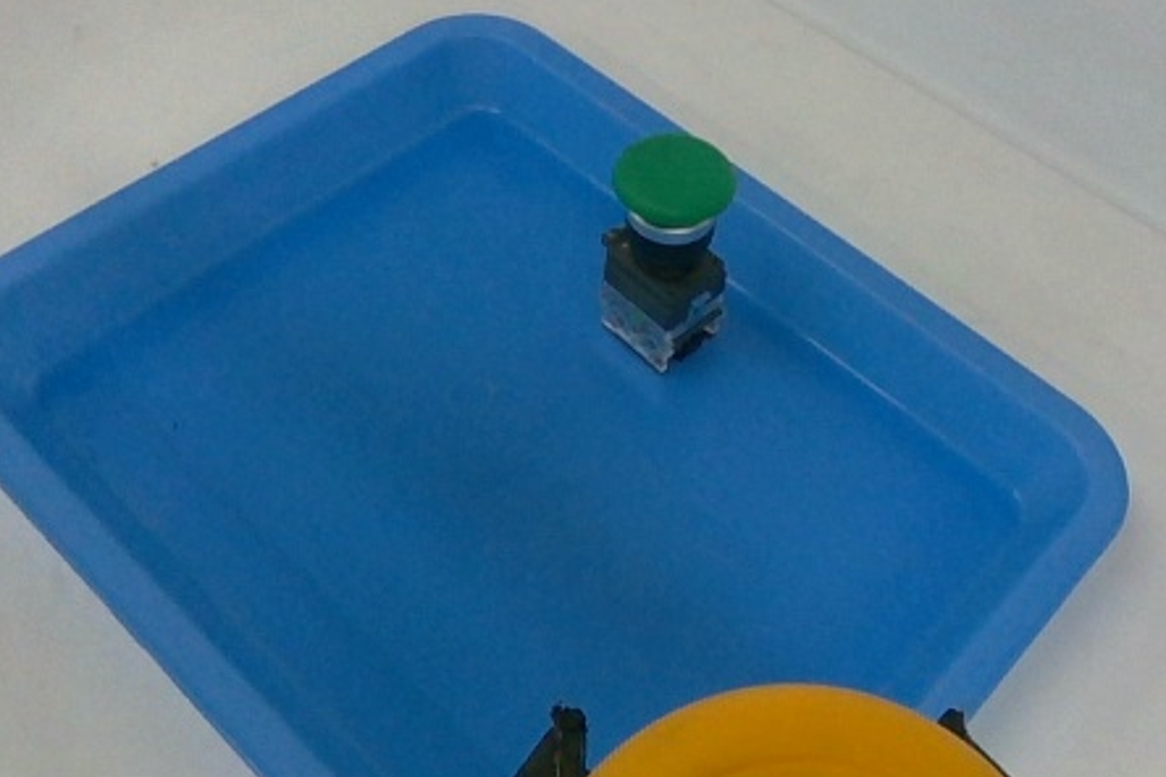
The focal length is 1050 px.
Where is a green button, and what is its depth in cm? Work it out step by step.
Location: (676, 182)
Edges: (613, 181), (734, 181)
Size in the image = 734 - 613 = 121 px
Actual size: about 3.7 cm
Depth = focal length * actual size / size in the image = 1050 * 3.7 / 121 = 32.1 cm
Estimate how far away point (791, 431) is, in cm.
36.8
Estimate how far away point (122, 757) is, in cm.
29.6
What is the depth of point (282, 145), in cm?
38.4
